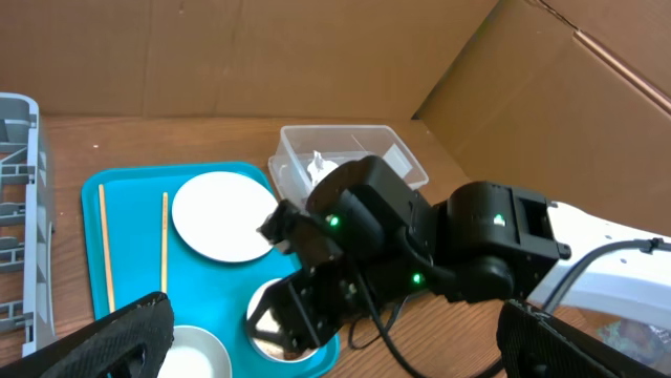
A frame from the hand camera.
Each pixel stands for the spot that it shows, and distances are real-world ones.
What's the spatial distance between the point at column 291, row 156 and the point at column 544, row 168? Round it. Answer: 68 centimeters.
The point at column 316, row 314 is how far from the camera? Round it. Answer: 30 centimeters.
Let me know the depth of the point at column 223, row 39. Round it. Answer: 62 centimeters.
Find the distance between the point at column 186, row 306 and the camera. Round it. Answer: 48 centimeters.
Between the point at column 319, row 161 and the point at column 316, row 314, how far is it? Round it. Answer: 46 centimeters.
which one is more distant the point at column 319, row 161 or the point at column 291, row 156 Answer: The point at column 319, row 161.
